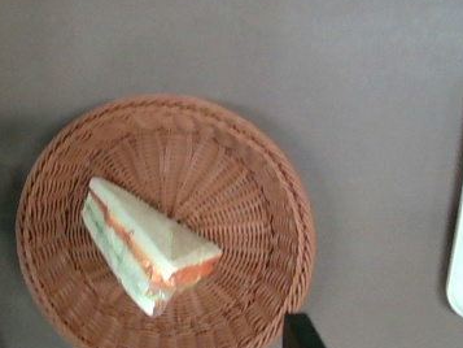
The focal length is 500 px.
(1) Does the sandwich fit in 4 cm of space side to side?
Solution: no
(2) Which is nearest the camera out of the round reddish-brown basket and the sandwich?
Solution: The sandwich is nearer.
(3) Estimate the distance that separates the sandwich at (149,247) and the round reddish-brown basket at (236,175). Roughly is fine.
Solution: The distance is about 13 cm.
